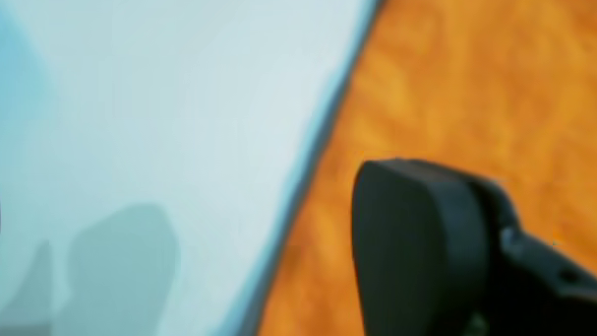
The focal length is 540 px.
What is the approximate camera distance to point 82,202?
0.583ft

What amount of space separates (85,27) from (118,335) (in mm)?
110

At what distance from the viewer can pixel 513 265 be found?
0.246 feet

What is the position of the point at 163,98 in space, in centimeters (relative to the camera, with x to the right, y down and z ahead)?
(-4.9, -2.5, 19.0)

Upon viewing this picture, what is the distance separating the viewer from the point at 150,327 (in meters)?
0.184

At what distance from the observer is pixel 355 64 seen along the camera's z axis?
0.215 metres

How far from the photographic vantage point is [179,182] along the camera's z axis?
0.623ft

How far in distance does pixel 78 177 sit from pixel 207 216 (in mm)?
48

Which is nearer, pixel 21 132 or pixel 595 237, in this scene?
pixel 21 132

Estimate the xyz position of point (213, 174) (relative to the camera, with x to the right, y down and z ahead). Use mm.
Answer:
(-31, 2, 194)

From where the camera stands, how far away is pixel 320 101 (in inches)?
8.23

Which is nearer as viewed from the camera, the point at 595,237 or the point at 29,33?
the point at 29,33

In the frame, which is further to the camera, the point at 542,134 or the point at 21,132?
the point at 542,134

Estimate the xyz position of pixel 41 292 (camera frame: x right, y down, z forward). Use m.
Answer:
(-0.089, 0.043, 0.171)

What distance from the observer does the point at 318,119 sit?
0.684ft

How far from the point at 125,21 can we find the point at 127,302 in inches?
3.93

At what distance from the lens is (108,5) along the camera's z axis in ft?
0.606

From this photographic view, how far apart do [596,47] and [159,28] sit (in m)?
0.177

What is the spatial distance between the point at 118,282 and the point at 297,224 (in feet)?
0.227

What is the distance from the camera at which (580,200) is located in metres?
0.245

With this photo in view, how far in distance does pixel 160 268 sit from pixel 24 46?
0.091 metres
